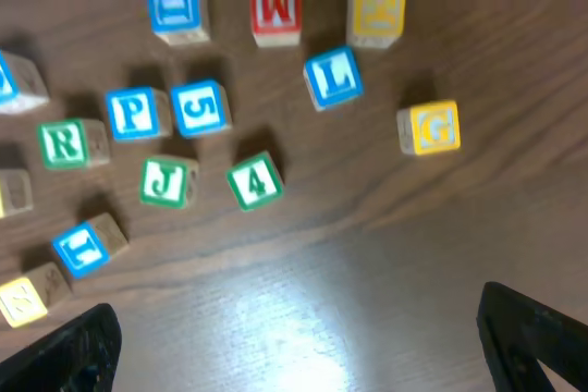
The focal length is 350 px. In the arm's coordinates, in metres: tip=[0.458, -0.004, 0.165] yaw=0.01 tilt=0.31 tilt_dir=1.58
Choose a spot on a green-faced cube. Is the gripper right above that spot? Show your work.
Green-faced cube: pixel (253, 175)
Where the gripper would land: (288, 213)
Offset right in the image ~ -0.023 m
Offset up in the image ~ 0.031 m
Image right, in the arm's axes = (cos(yaw), sin(yaw)) = (cos(0.01), sin(0.01)) = (1.000, 0.010)
Image up, in the arm's axes = (-sin(yaw), cos(yaw)) = (-0.010, 1.000)
Move = offset right * image right + offset up * image up = -0.023 * (1.000, 0.010) + 0.031 * (-0.010, 1.000) = (-0.023, 0.031) m
New position = tip + move = (0.458, -0.004) + (-0.023, 0.031) = (0.435, 0.027) m
Length of the move = sqrt((-0.023)**2 + 0.031**2) = 0.039 m
Lined up (within 0.02 m)? 0.039 >= 0.02, so no
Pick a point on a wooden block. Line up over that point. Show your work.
Wooden block: pixel (427, 121)
Where the gripper would land: (288, 213)
Offset right in the image ~ 0.089 m
Offset up in the image ~ 0.066 m
Image right, in the arm's axes = (cos(yaw), sin(yaw)) = (cos(0.01), sin(0.01)) = (1.000, 0.010)
Image up, in the arm's axes = (-sin(yaw), cos(yaw)) = (-0.010, 1.000)
Move = offset right * image right + offset up * image up = 0.089 * (1.000, 0.010) + 0.066 * (-0.010, 1.000) = (0.088, 0.067) m
New position = tip + move = (0.458, -0.004) + (0.088, 0.067) = (0.546, 0.063) m
Length of the move = sqrt(0.088**2 + 0.067**2) = 0.111 m
Lined up before moving (within 0.02 m)? 0.111 >= 0.02, so no
